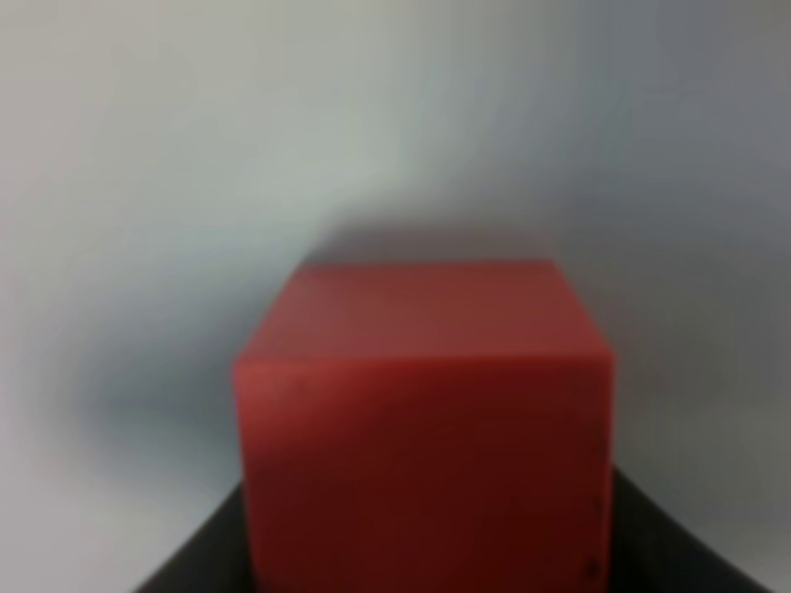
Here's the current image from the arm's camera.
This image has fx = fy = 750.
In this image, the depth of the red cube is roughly 9.0 cm.
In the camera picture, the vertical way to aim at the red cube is up.
